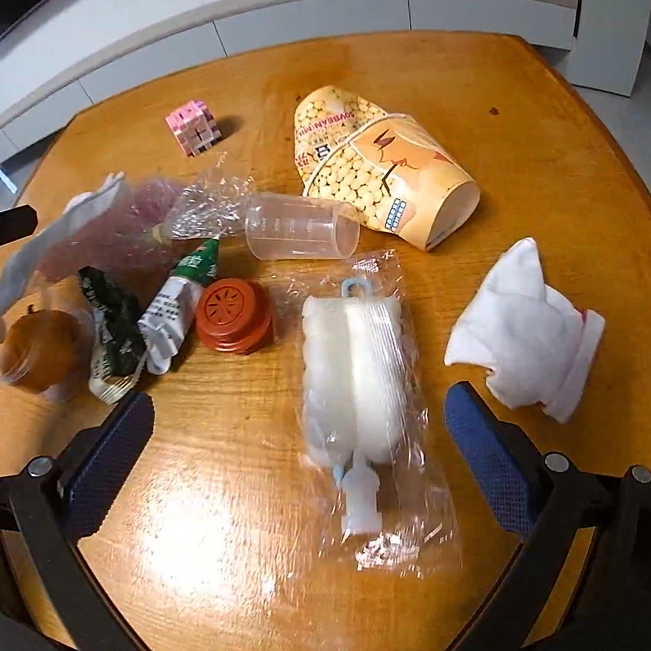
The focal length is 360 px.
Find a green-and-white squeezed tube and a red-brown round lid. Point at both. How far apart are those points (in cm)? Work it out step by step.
Green-and-white squeezed tube: pixel (176, 304), depth: about 17.9 cm
Red-brown round lid: pixel (234, 315), depth: about 17.3 cm
Gap across the image: about 3.3 cm
Depth gap = 17.9 - 17.3 = 0.6 cm
Distance = sqrt(gap across the image^2 + depth gap^2) = sqrt(3.3^2 + 0.6^2) = 3.4 cm
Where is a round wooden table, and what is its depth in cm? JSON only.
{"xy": [558, 142], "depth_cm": 22.0}
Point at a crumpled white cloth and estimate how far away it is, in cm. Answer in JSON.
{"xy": [529, 338], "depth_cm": 13.4}
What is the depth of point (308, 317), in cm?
16.8
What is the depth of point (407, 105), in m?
0.274
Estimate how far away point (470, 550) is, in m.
0.117
